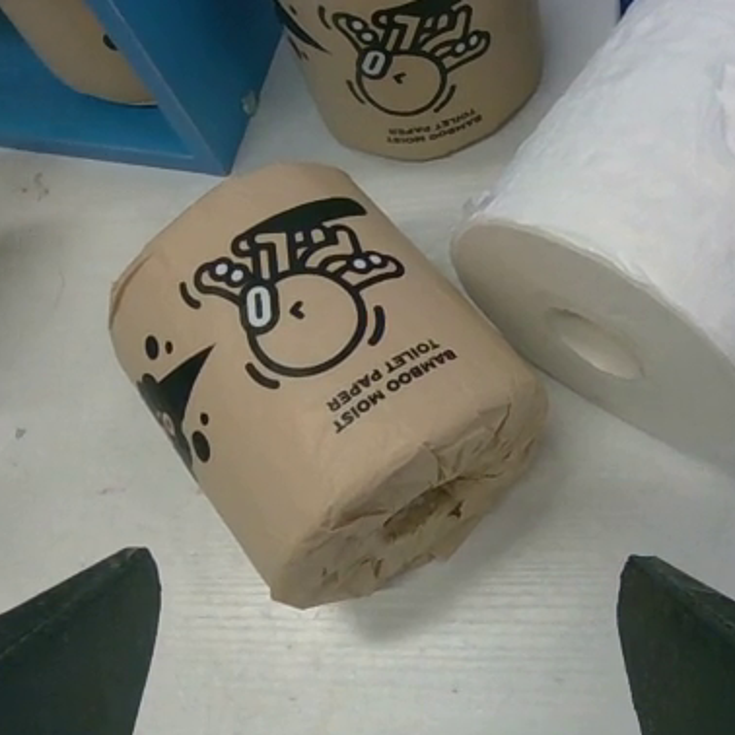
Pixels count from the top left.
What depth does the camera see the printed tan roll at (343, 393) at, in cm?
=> It's about 23.2 centimeters away.
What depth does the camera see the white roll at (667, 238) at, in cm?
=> It's about 21.7 centimeters away.
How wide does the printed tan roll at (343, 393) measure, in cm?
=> Approximately 9.9 centimeters.
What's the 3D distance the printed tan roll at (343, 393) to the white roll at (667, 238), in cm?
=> About 9.4 centimeters.
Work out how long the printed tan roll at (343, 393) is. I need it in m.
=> 0.147 meters, roughly.
